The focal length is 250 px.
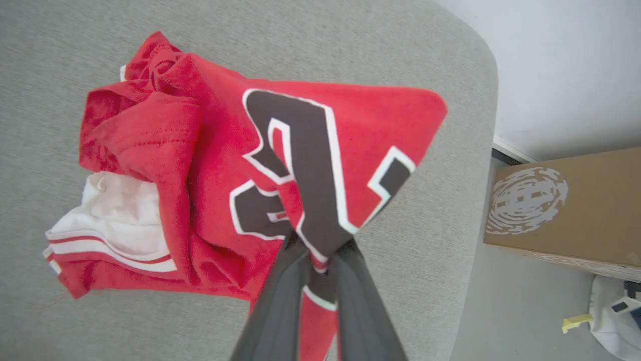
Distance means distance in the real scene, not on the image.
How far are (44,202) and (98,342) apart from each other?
112 mm

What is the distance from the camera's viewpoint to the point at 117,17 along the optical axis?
18.7 cm

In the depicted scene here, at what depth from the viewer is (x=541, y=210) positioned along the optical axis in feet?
1.880

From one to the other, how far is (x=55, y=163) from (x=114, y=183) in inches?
2.57

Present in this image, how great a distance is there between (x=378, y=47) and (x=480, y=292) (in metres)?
0.723

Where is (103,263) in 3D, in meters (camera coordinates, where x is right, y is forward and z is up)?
(-0.149, 0.165, -0.058)

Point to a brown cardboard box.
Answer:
(566, 205)

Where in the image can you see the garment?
(200, 166)

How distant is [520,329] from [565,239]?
376 millimetres

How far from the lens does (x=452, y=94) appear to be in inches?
11.68

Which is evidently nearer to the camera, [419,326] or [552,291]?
[419,326]

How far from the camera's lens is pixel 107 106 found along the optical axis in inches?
6.50

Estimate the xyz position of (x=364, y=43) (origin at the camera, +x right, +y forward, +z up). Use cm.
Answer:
(4.8, 26.0, 14.5)

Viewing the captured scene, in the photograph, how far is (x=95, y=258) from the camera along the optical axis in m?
0.156

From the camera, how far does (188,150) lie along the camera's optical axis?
0.464 ft

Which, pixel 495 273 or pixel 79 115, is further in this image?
pixel 495 273

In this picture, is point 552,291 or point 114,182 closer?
point 114,182

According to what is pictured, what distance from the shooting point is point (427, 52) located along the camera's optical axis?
0.293m

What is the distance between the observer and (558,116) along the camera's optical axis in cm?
53.0
